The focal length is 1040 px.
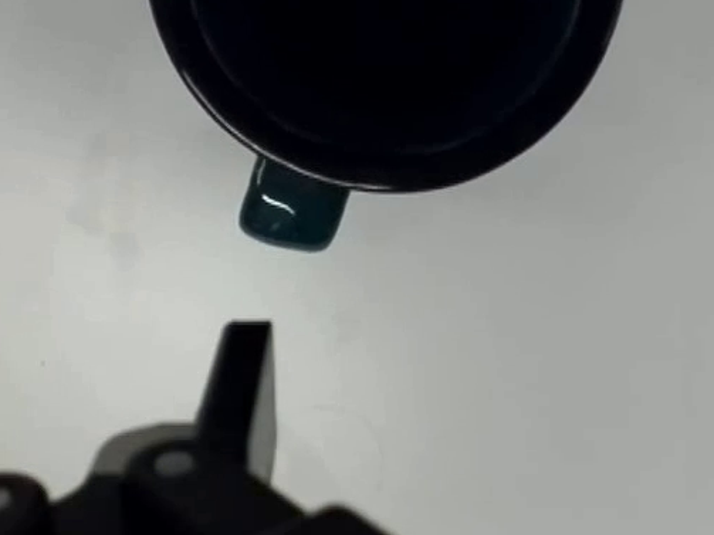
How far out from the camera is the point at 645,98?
1.063 feet

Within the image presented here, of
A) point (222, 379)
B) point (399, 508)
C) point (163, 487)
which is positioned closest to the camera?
point (163, 487)

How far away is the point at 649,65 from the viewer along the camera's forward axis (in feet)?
1.049

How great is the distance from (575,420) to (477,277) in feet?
0.220

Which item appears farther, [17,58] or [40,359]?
[40,359]

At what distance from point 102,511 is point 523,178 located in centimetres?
24.0

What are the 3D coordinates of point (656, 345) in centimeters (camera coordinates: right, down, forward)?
(10.3, 2.7, 36.0)

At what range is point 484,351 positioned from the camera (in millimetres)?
361

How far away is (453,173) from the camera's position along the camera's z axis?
0.769ft

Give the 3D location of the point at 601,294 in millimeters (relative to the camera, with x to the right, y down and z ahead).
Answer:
(82, 9, 352)

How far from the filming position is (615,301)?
35.3 centimetres

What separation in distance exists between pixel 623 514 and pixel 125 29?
0.246 metres

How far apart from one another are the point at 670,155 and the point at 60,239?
20.1 centimetres

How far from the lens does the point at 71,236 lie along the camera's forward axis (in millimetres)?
346

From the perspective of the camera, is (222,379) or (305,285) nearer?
(222,379)

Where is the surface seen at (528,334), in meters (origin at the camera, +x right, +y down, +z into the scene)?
(0.059, 0.023, 0.358)

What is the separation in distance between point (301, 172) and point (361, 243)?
11.0 cm

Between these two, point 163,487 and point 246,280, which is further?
point 246,280

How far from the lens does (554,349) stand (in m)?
0.360

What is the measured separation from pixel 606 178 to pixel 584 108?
0.081 feet

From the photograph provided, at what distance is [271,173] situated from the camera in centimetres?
24.3

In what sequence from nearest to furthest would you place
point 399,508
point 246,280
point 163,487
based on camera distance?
1. point 163,487
2. point 246,280
3. point 399,508

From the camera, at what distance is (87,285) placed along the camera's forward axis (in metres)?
0.353
